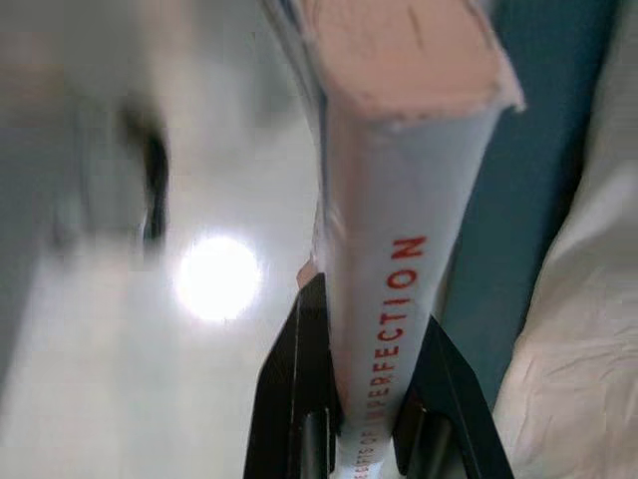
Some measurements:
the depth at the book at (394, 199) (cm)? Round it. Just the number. 5
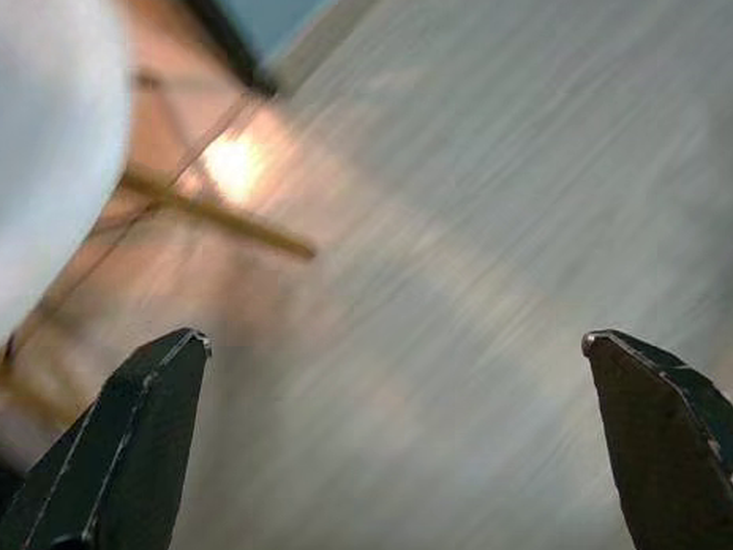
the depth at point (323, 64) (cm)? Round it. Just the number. 83
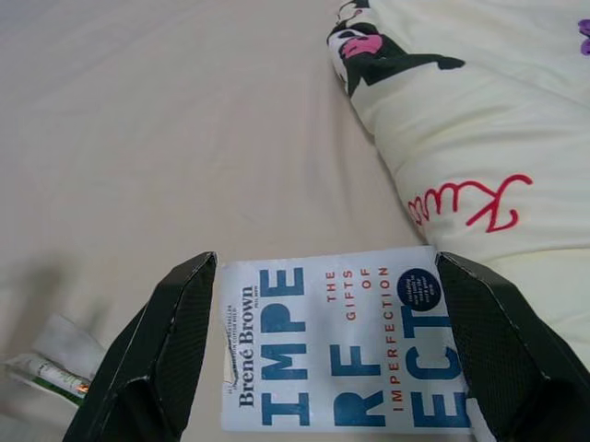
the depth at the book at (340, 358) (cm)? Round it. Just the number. 31
